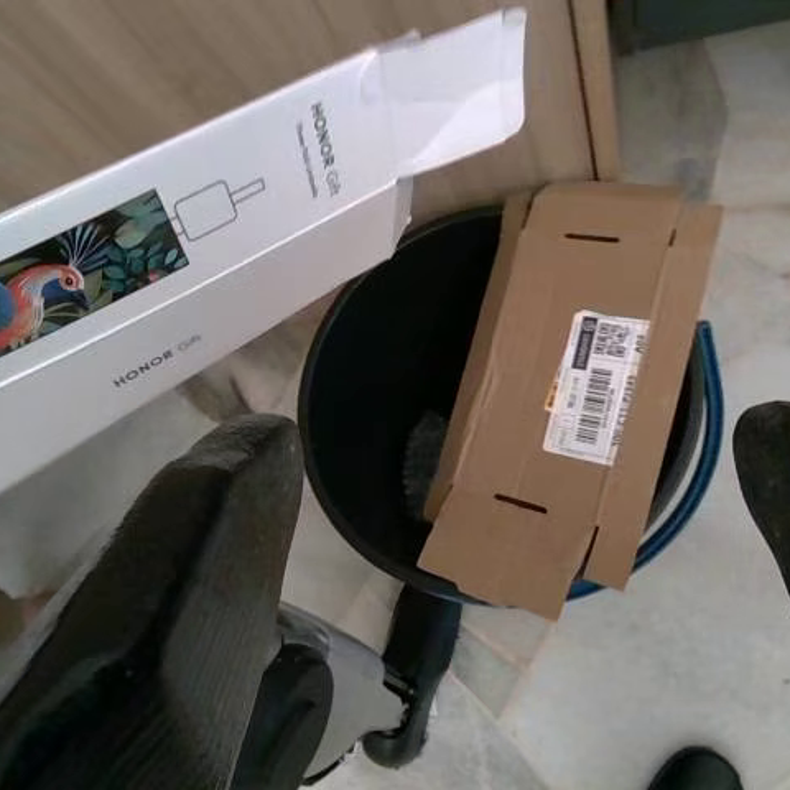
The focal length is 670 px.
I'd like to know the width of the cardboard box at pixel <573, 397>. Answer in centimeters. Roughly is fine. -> Looks like 13 cm.
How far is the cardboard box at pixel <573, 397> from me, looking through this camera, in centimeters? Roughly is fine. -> Around 41 cm.
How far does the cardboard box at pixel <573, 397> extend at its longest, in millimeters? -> 271 mm or so.
